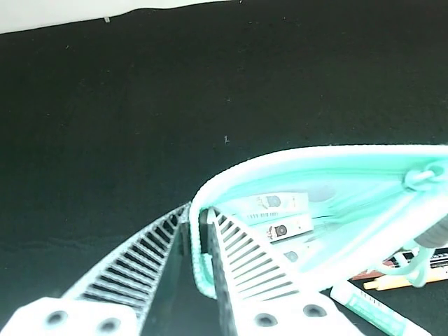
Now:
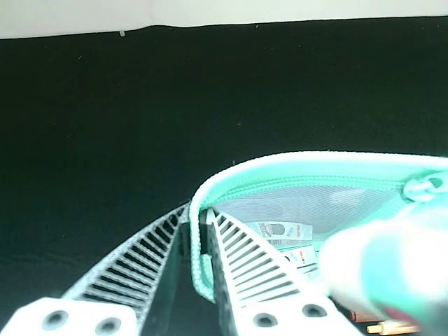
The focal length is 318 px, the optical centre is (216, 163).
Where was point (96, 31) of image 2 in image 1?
[82, 19]
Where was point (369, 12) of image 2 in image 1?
out of view
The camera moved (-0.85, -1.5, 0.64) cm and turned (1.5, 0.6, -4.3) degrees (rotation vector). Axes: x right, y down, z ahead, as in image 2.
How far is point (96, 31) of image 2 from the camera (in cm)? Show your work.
Same point in image 1: (82, 19)
Lens distortion: small
Corrected for the turn = (82, 19) rotated by (-1.5, -0.6, 4.3) degrees = (90, 19)
Disparity in y = 19 − 31 = -12 px
Pixels from centre = 19 − 163 = -144 px
Depth = (focal length × move down − pixels from centre × move ahead) / disparity = (318 × (-1.5) − (-144) × 0.64) / (-12) = (-477 − (-92.16)) / (-12) = -384.84 / (-12) = 32.1 cm
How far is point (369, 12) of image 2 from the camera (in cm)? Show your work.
Same point in image 1: out of view, so can't triangulate
Estimated depth ≈ 32.4 cm
